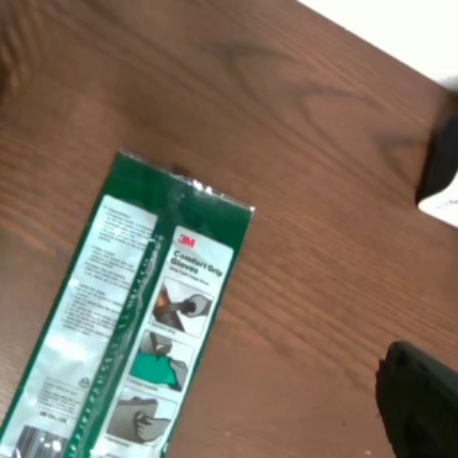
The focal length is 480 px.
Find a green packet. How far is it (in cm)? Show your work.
Location: (114, 361)
Edge pixels: (54, 304), (198, 363)
Span in the image = √((198 - 54)² + (363 - 304)²) = 156 px
Actual span ≈ 13.6 cm
Distance = focal length · actual span / span in the image = 480 · 13.6 / 156 = 41.8 cm
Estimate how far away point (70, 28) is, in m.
0.449
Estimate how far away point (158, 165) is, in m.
0.449
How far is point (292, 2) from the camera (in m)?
0.518
